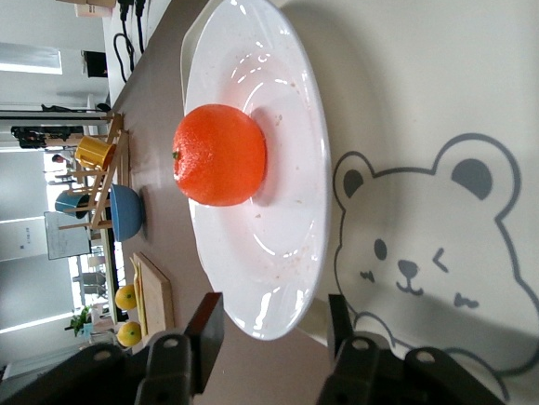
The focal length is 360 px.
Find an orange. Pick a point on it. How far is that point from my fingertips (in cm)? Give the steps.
Where the fingertips would meet: at (276, 314), depth ~ 16.4 cm
Orange: at (219, 148), depth ~ 23.4 cm
Forward = object depth - fingertip depth = 23.4 - 16.4 = 7.0 cm
Right of the fingertips ~ -4.1 cm
Down from the fingertips ~ -8.2 cm
Distance = sqrt(forward**2 + right**2 + down**2) = sqrt(7.0**2 + (-4.1)**2 + (-8.2)**2) = 11.5 cm
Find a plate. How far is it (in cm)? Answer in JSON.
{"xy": [261, 247], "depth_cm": 28.1}
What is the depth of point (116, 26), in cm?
93.2
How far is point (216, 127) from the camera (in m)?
0.235
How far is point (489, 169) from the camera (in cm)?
13.3
